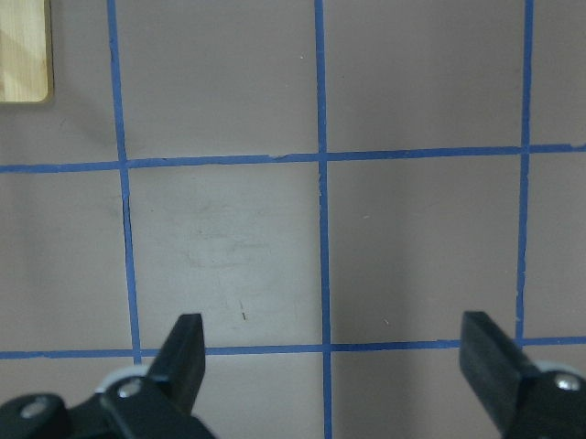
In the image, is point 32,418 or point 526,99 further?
point 526,99

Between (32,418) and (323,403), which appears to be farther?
(323,403)

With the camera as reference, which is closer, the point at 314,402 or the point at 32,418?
the point at 32,418

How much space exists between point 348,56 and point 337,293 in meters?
0.282

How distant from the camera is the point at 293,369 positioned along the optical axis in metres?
0.523

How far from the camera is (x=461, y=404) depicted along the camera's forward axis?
0.524m

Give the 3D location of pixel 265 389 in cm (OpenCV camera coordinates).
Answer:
(-3.8, 21.1, 52.4)

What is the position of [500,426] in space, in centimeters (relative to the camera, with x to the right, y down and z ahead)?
(5.5, 5.6, 11.4)

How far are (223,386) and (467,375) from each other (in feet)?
1.457

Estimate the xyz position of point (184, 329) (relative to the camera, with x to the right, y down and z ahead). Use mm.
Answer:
(-35, 34, 130)

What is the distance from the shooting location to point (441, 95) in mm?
500

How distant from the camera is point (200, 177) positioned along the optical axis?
0.510 metres

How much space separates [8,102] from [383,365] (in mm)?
547

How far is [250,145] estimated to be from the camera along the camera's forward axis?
1.657 feet

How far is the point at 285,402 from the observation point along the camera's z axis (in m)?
0.525

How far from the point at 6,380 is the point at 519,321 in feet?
2.099

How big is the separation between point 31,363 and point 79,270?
0.438 feet

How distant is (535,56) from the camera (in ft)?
1.639

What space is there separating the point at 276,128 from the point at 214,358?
29.2 centimetres

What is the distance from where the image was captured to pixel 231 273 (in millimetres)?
517

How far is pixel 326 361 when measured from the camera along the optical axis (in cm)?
52.2
